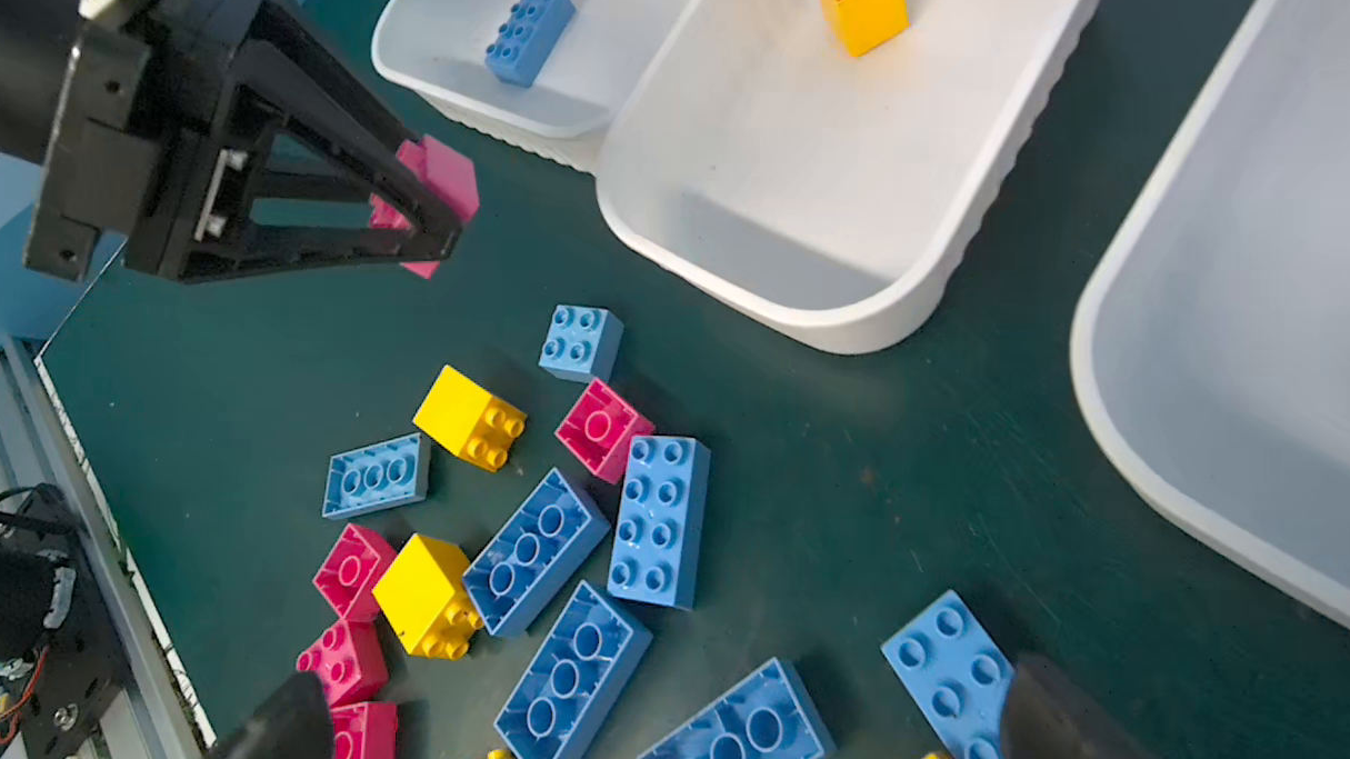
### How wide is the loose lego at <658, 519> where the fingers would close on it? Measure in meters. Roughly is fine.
My estimate is 0.04m.

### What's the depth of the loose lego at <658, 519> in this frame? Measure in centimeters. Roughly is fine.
31cm.

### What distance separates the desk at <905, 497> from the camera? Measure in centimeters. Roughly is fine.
I'd estimate 29cm.

